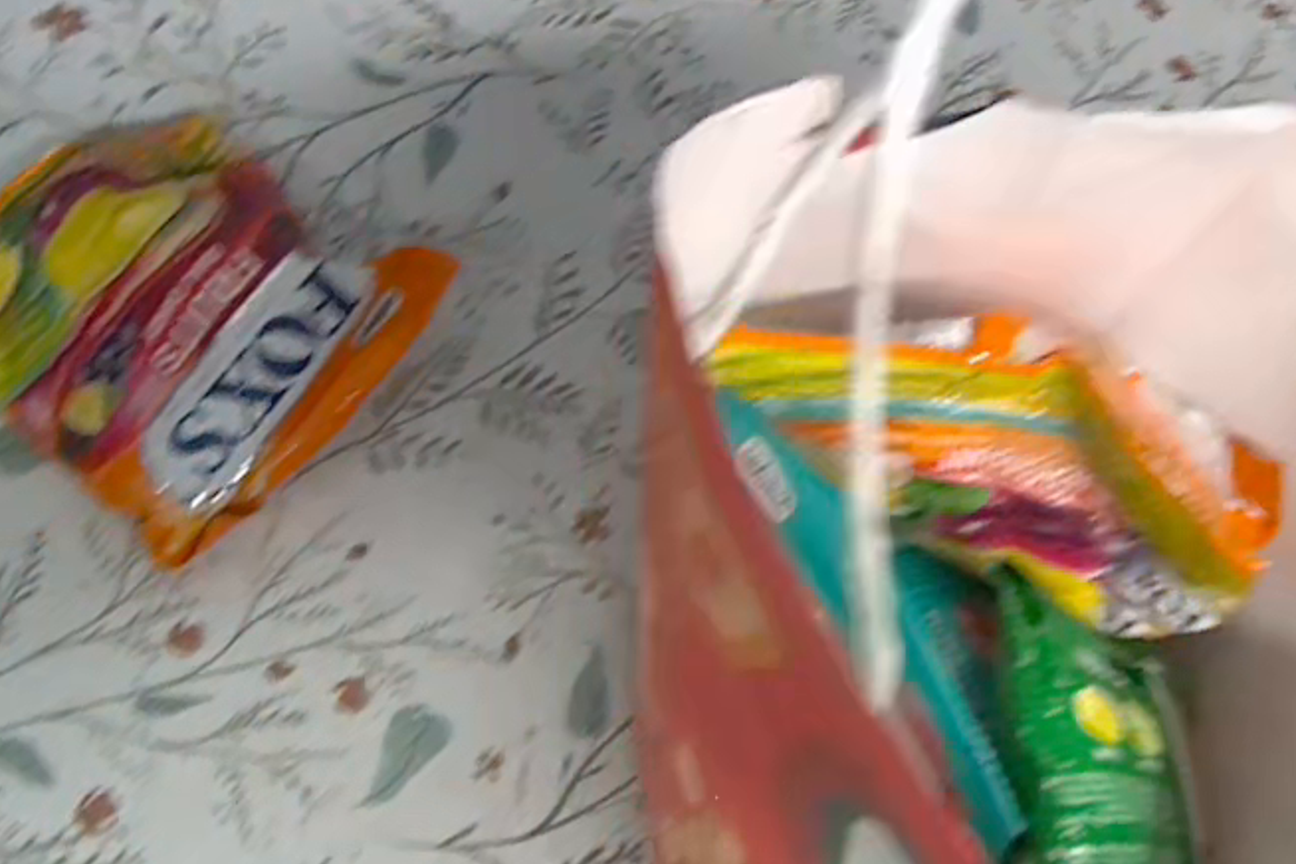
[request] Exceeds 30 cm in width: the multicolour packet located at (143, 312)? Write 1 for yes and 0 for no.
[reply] 0
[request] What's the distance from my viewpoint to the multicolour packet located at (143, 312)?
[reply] 44.4 cm
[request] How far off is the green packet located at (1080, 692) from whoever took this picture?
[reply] 29.1 cm
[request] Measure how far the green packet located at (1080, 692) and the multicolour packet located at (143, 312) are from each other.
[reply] 33.0 cm
